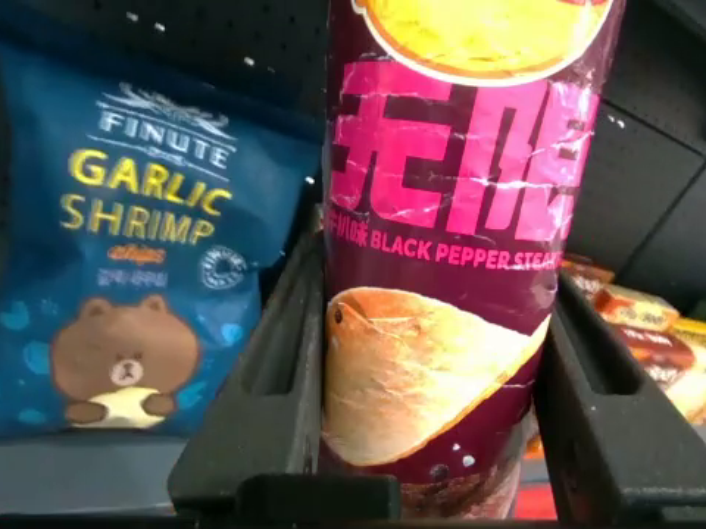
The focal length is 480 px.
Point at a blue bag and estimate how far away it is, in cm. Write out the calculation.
Location: (163, 166)
Opposite edges: (99, 426), (152, 64)
Apparent span = sqrt((152 - 99)^2 + (426 - 64)^2) = 366 px
Actual span ≈ 22.4 cm
Depth = focal length * actual span / apparent span = 480 * 22.4 / 366 = 29.4 cm
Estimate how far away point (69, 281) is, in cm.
26.5
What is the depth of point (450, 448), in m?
0.093
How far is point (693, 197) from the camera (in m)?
0.667
